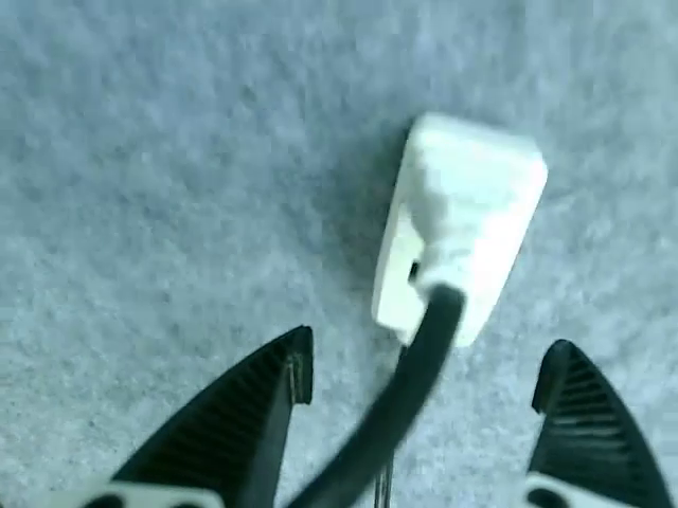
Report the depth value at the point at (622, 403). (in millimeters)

95 mm

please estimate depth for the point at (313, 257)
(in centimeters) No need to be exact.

13 cm

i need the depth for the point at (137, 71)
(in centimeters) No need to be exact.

11 cm

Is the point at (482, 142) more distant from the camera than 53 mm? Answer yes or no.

yes

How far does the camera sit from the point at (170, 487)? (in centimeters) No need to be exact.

8 cm

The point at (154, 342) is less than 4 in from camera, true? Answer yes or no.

no

